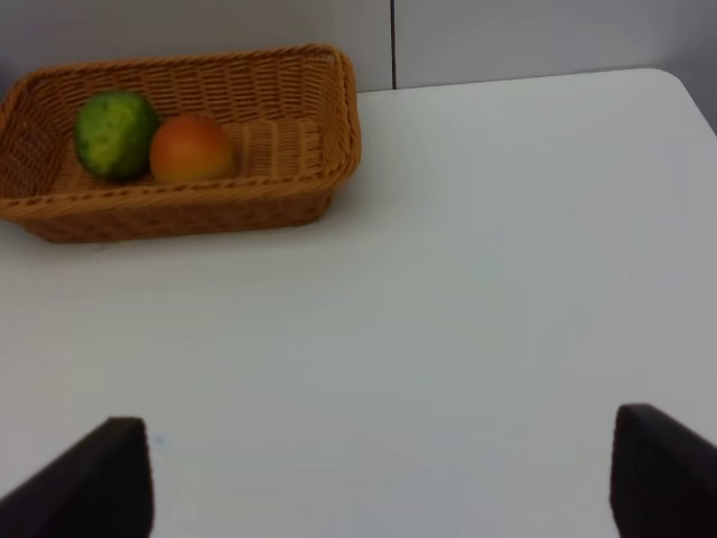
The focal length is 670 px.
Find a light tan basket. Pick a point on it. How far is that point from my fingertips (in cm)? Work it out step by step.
Where the fingertips would meet: pixel (382, 446), depth ≈ 12.0 cm
Light tan basket: pixel (291, 146), depth ≈ 57.0 cm
Ahead = object depth − fingertip depth = 57.0 − 12.0 = 45.0 cm
Right of the fingertips ≈ -5.9 cm
Down from the fingertips ≈ -13.8 cm
Distance = √(ahead² + right² + down²) = √(45.0² + (-5.9)² + (-13.8)²) = 47.4 cm
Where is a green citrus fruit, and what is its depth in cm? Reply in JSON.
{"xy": [115, 135], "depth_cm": 50.5}
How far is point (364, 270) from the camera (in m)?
0.486
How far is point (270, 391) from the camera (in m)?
0.423
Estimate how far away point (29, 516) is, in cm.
8.7
